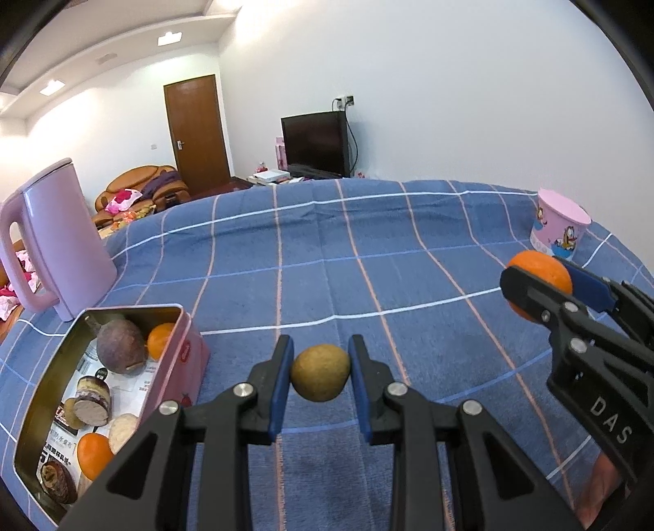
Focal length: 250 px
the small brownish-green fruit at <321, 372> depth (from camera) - 96 mm
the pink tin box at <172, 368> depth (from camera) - 131 mm
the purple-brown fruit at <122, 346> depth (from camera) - 148 mm
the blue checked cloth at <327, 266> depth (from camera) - 274 mm
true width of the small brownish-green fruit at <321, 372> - 24 mm
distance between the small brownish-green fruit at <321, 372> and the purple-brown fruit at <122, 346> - 168 mm
